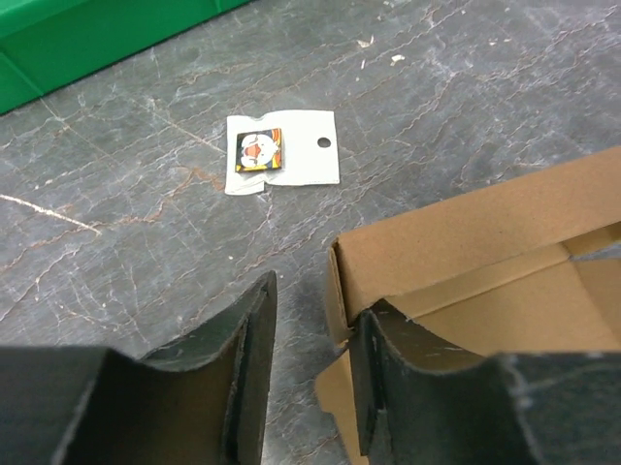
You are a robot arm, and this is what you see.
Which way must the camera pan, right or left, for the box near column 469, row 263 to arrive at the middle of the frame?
Right.
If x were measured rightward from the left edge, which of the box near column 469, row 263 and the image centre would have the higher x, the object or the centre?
The object.
